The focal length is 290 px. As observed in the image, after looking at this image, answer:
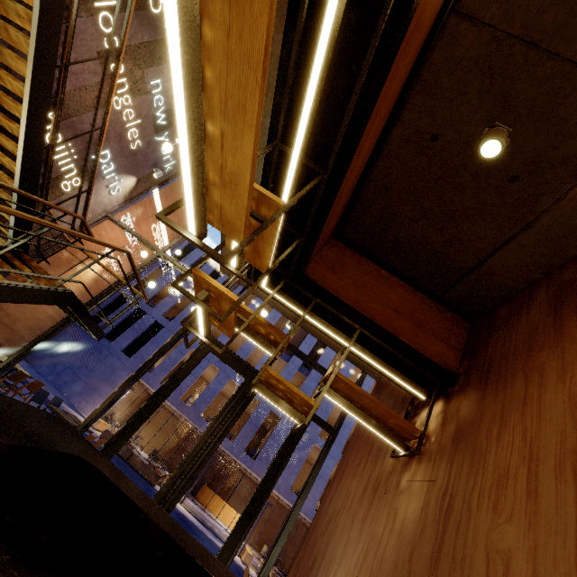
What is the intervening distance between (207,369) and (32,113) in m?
23.3

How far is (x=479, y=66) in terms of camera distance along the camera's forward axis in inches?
84.0

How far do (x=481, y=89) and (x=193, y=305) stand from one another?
25.5m

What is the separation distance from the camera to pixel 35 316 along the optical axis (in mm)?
7918

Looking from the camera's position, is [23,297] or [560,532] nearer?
[560,532]

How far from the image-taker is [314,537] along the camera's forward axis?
151 inches

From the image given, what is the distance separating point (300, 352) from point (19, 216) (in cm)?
543

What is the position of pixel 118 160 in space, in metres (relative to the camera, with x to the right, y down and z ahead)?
(-4.31, -3.25, 7.31)

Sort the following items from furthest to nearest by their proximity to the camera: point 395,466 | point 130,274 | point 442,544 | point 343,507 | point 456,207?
point 130,274 → point 343,507 → point 395,466 → point 456,207 → point 442,544

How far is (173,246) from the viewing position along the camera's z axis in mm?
7828

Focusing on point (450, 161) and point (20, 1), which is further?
point (20, 1)

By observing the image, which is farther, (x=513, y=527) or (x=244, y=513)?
(x=244, y=513)

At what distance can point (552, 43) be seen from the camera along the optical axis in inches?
74.1

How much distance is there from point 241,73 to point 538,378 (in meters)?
2.66

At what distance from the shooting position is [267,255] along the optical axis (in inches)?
90.2

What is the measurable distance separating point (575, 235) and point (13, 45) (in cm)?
736

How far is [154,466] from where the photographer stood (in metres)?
17.2

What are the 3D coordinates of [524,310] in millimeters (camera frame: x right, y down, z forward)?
(2246, 210, 2748)

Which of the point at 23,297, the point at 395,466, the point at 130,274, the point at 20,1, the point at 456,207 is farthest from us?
the point at 130,274

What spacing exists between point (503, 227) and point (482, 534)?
2445 millimetres

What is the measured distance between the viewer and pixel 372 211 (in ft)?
11.1

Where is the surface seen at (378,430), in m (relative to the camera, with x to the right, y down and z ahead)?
(0.91, 1.44, 2.92)

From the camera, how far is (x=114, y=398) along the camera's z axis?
5.56m
